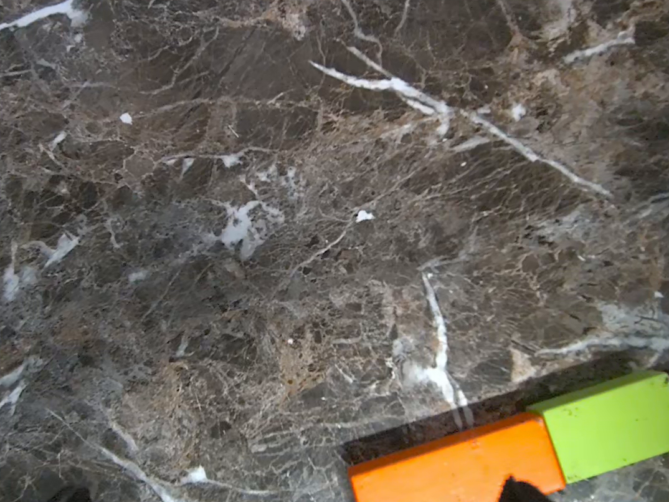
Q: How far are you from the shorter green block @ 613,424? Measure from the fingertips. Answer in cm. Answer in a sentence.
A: Distance from the claw tips to the shorter green block @ 613,424 is estimated at 16.8 cm.
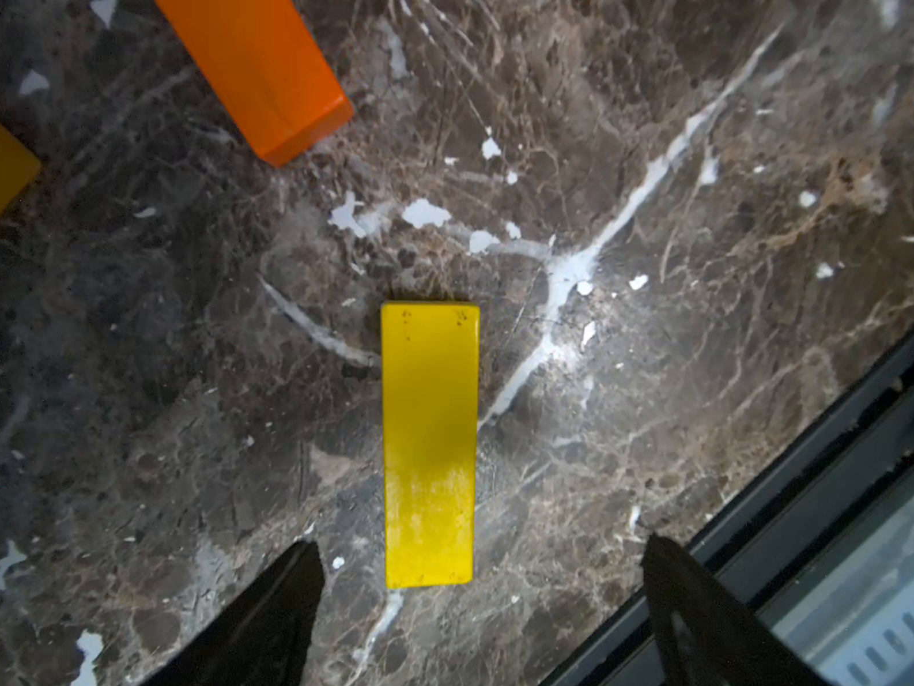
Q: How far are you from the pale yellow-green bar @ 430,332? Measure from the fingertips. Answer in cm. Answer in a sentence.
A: Distance from the claw tips to the pale yellow-green bar @ 430,332 is estimated at 5.8 cm.
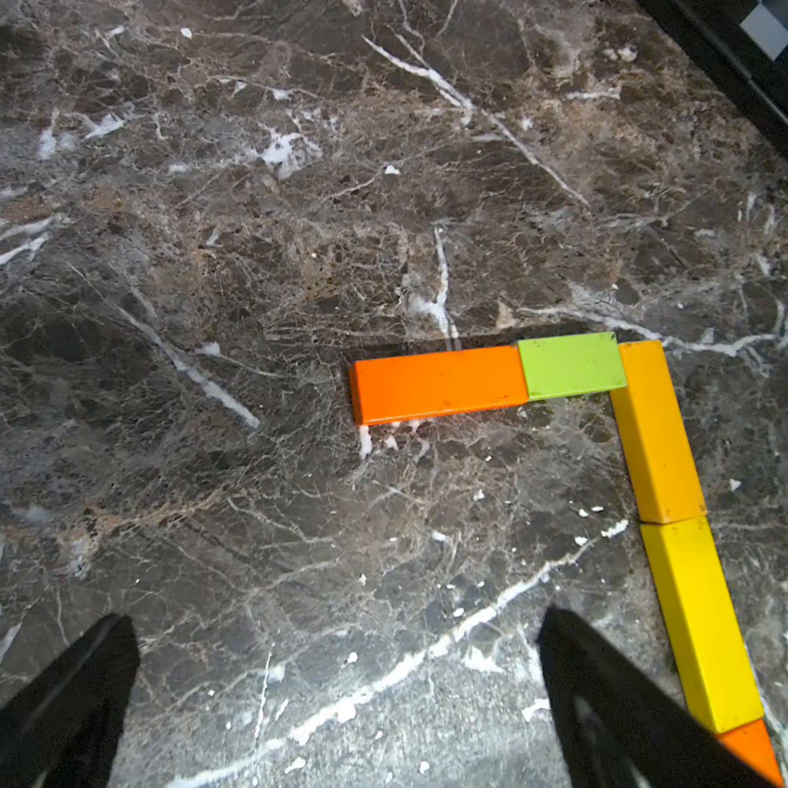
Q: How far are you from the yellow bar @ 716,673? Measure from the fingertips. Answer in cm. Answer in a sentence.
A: Distance from the claw tips to the yellow bar @ 716,673 is estimated at 23.9 cm.
